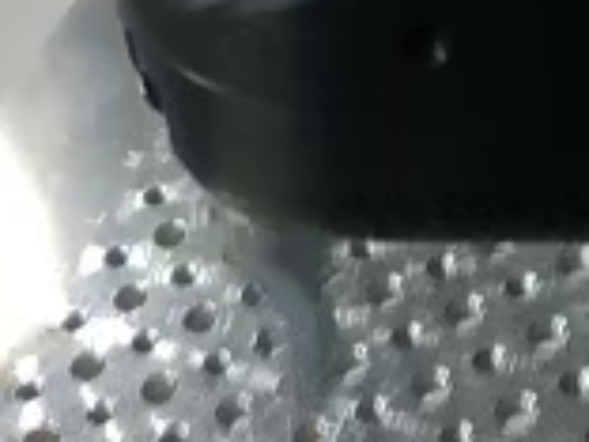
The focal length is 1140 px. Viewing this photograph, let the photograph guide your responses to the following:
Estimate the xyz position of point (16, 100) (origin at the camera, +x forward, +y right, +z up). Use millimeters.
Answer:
(336, -78, 33)

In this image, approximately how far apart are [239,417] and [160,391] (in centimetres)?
2.2

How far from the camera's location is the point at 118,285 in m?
0.286

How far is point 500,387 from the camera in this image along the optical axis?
0.242 meters

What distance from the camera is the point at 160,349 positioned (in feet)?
0.889

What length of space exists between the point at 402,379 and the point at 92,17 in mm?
161

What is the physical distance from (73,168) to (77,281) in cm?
3.9

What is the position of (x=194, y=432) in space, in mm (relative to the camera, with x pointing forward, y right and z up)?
(255, -22, -47)

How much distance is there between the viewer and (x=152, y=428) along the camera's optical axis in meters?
0.258

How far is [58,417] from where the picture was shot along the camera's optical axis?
266mm

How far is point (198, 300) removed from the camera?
278mm

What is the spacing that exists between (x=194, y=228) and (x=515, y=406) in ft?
0.318

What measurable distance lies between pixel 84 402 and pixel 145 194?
0.061m

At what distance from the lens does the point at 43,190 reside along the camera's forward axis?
0.312 metres

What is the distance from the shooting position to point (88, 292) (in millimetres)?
287

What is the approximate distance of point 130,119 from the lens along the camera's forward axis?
321 millimetres

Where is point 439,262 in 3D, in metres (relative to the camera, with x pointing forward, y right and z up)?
(0.267, 0.034, -0.010)
